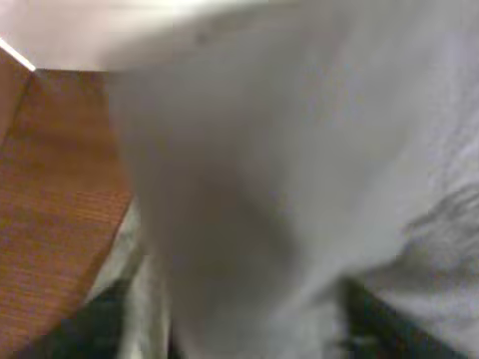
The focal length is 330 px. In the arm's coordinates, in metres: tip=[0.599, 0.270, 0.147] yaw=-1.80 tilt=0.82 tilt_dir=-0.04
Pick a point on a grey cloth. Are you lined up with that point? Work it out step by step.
Grey cloth: at (317, 179)
Where the gripper would land if lowered straight down: (277, 295)
Error right in the image ≈ 0.036 m
Error up in the image ≈ 0.089 m
Image right, in the arm's axes = (cos(yaw), sin(yaw)) = (cos(-1.80), sin(-1.80)) = (-0.227, -0.974)
Image up, in the arm's axes = (-sin(yaw), cos(yaw)) = (0.974, -0.227)
Move = error right × image right + error up × image up = 0.036 × (-0.227, -0.974) + 0.089 × (0.974, -0.227) = (0.079, -0.055) m
Target = tip + move = (0.599, 0.270) + (0.079, -0.055) = (0.678, 0.215) m
Distance to move = √(0.079² + (-0.055)²) = 0.096 m
Lined up (within 0.02 m)? 0.096 ≥ 0.02, so no
